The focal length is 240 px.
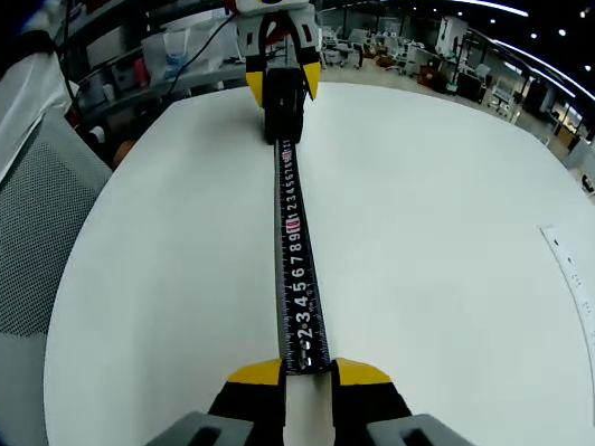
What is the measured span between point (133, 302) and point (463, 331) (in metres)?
0.250

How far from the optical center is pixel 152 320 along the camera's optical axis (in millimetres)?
137

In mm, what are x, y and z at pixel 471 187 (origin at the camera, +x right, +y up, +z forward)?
(214, 51, 235)

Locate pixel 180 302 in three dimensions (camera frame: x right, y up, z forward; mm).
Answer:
(-84, -54, 147)

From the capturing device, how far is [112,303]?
0.468 ft

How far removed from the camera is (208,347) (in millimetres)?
127

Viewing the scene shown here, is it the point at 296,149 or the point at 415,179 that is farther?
the point at 296,149

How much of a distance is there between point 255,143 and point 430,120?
12.67 inches

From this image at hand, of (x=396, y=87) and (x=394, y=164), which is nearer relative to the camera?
(x=394, y=164)

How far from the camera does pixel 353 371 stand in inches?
3.30

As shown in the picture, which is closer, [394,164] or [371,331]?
[371,331]

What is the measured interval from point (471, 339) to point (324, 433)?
0.121 metres

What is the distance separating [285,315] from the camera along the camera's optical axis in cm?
12.9

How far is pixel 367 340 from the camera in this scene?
0.424ft

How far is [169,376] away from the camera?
4.41 inches

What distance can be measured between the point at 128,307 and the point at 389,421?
18.7cm

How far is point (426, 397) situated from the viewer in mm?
100

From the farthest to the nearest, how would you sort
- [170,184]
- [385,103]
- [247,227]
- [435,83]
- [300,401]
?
[435,83] > [385,103] > [170,184] > [247,227] > [300,401]

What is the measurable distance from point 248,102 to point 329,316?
0.392 metres

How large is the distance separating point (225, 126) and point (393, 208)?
26.0 cm

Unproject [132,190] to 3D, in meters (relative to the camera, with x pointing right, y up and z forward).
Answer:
(-0.200, 0.045, 0.235)

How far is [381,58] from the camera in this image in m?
3.869

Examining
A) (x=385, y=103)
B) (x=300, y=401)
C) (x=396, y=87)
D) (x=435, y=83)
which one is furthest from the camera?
(x=435, y=83)
